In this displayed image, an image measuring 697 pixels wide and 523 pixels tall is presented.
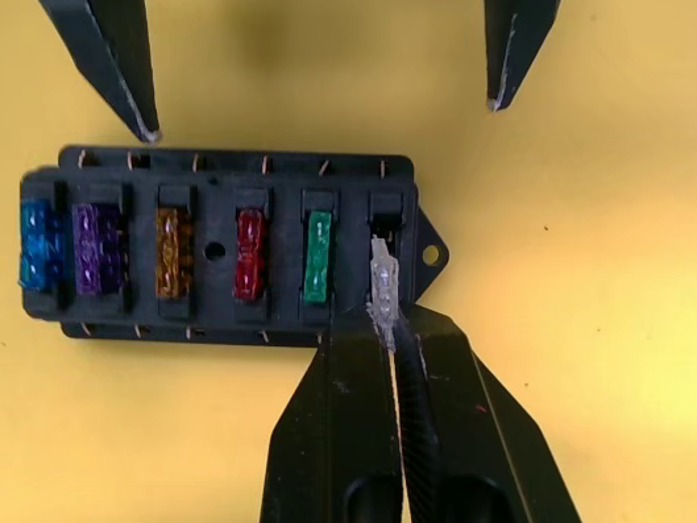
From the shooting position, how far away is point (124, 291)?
124 millimetres

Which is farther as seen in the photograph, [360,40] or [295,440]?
[360,40]

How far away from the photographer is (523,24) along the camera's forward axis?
96 millimetres

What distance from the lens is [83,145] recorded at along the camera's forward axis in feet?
0.45

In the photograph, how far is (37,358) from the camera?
14.5 cm

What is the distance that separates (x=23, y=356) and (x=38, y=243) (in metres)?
0.05

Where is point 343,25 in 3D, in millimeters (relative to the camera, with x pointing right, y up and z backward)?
(-1, 64, -140)

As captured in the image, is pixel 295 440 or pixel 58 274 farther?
pixel 58 274

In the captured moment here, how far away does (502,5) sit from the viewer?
98 millimetres

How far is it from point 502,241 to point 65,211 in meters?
0.12

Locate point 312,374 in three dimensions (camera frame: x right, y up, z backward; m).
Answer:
(-0.005, -0.016, -0.073)

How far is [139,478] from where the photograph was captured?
147 mm

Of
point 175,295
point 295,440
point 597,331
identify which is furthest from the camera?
point 597,331

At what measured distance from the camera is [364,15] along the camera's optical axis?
139 mm

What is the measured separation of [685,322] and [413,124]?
10.0cm

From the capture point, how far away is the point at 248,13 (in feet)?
0.46

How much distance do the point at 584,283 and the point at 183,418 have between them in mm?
123

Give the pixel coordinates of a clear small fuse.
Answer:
(381, 290)
